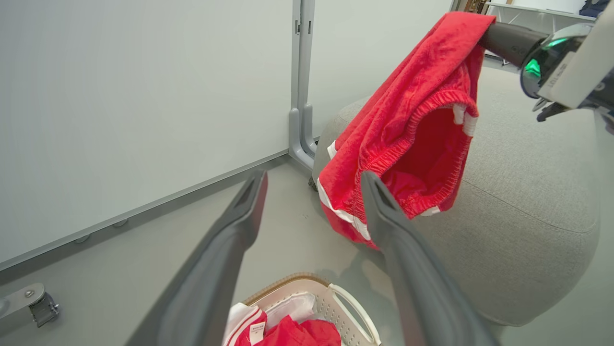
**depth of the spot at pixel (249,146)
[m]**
0.766

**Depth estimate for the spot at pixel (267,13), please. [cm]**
59.9

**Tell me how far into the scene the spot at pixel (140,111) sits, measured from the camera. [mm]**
511

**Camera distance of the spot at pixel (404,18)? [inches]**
38.9

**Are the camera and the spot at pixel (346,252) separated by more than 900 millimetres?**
No

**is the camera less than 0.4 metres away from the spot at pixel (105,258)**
No

